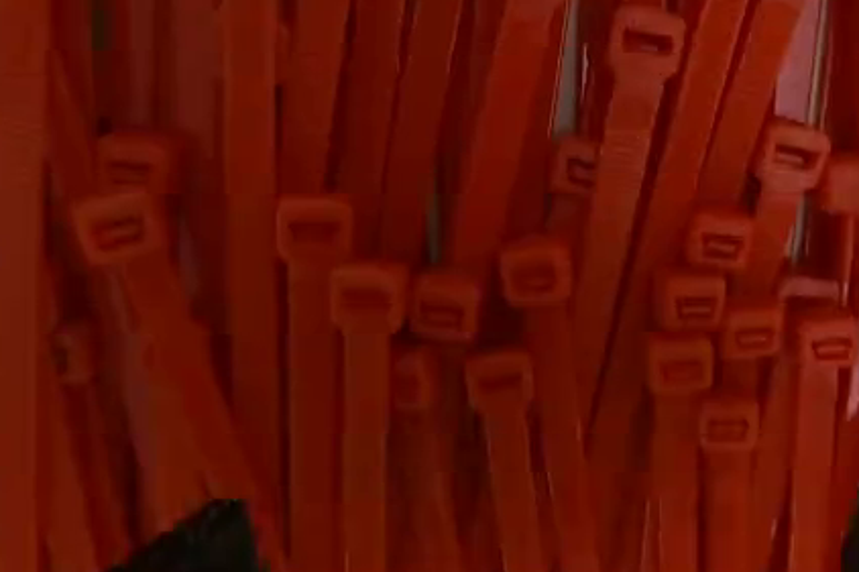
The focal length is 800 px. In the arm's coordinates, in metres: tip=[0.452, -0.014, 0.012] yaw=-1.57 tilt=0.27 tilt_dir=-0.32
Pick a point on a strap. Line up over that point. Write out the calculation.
Strap: pixel (501, 389)
Where the gripper would land: (539, 453)
Offset right in the picture: about -0.005 m
Offset up in the picture: about 0.011 m
Picture right, in the arm's axes = (cos(yaw), sin(yaw)) = (cos(-1.57), sin(-1.57)) = (0.001, -1.000)
Picture up, in the arm's axes = (-sin(yaw), cos(yaw)) = (1.000, 0.001)
Move = offset right * picture right + offset up * picture up = -0.005 * (0.001, -1.000) + 0.011 * (1.000, 0.001) = (0.011, 0.005) m
Target = tip + move = (0.452, -0.014) + (0.011, 0.005) = (0.463, -0.009) m
Length of the move = sqrt(0.011^2 + 0.005^2) = 0.012 m
Lined up before moving (within 0.02 m)? 0.012 < 0.02, so yes
